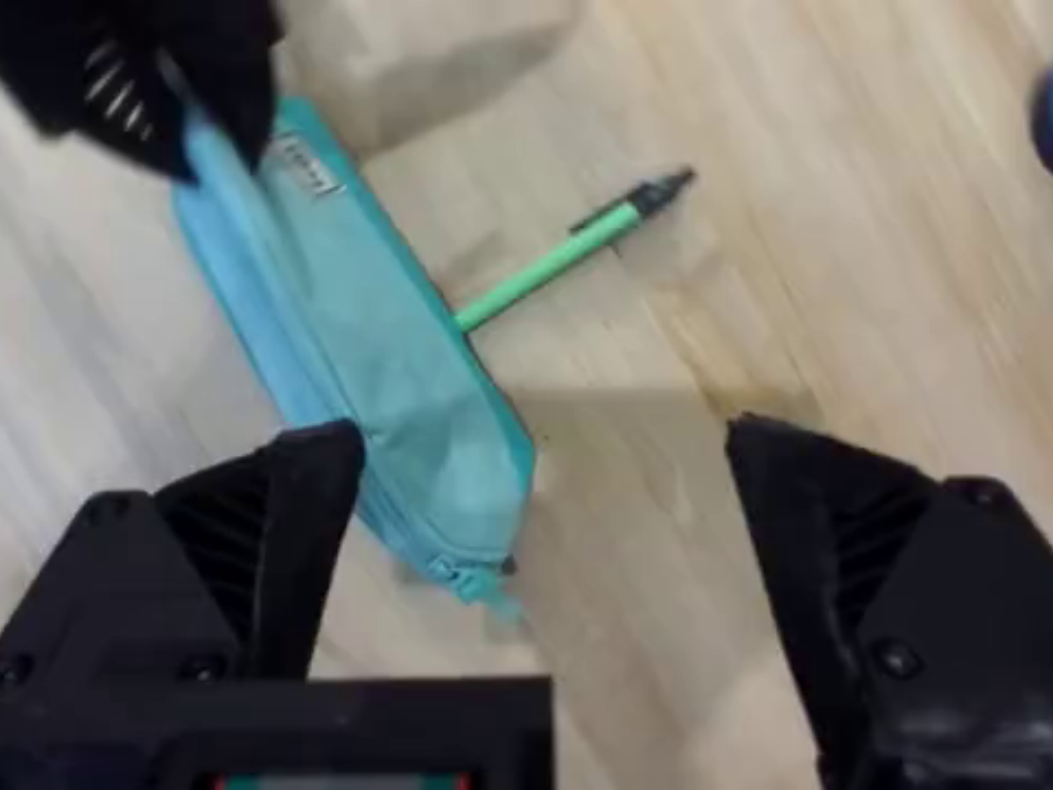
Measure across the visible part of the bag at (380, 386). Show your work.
Real size ≈ 20.3 cm
Endpoints: (216, 128), (501, 576)
Apparent size = sqrt((501 - 216)^2 + (576 - 128)^2) = 531 px
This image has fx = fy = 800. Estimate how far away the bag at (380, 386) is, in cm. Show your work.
Depth = focal length * real size / apparent size = 800 * 20.3 / 531 = 30.6 cm
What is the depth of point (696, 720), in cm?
39.7
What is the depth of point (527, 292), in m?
0.38
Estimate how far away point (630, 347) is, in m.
0.39
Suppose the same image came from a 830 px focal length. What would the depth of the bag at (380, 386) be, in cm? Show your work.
Depth = focal length * real size / apparent size = 830 * 20.3 / 531 = 31.7 cm
